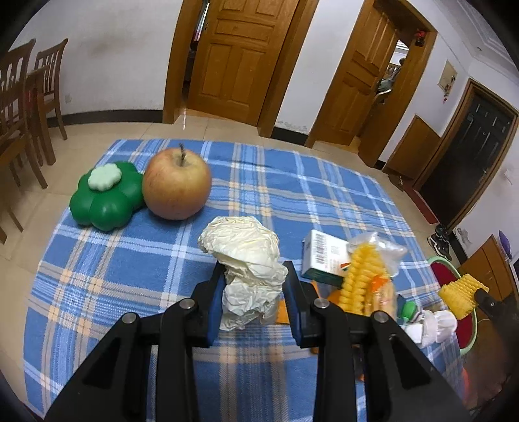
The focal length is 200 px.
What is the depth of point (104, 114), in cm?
125.6
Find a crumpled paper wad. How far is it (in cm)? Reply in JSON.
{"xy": [247, 260], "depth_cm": 9.5}
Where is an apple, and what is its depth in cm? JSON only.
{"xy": [177, 186], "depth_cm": 15.5}
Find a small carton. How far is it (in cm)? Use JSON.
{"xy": [324, 256], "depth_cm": 18.2}
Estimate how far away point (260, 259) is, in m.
0.10
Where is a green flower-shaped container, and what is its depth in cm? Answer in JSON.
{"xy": [105, 201], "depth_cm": 14.7}
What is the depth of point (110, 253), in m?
0.14
